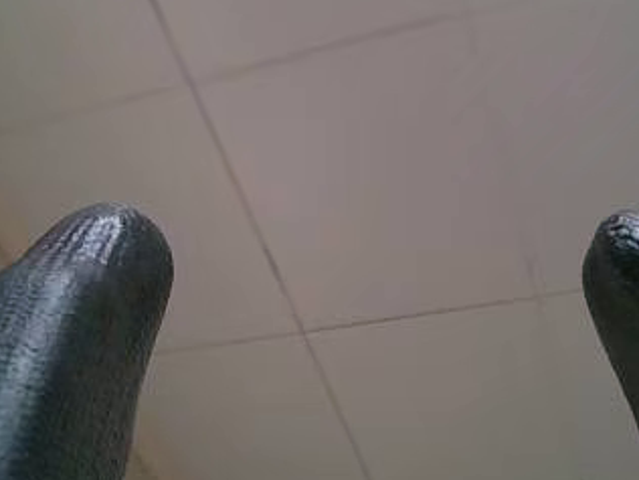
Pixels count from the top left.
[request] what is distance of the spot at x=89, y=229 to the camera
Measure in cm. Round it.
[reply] Its depth is about 9 centimeters.
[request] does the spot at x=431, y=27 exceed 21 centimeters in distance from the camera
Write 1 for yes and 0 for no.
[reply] 1
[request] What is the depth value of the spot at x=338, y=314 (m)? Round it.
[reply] Close to 0.69 meters.
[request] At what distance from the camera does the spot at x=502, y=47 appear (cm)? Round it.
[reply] Roughly 51 centimeters from the viewpoint.
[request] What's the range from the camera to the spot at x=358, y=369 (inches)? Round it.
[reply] About 29 inches from the camera.
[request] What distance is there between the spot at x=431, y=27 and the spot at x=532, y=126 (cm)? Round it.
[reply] Straight line: 10 centimeters.
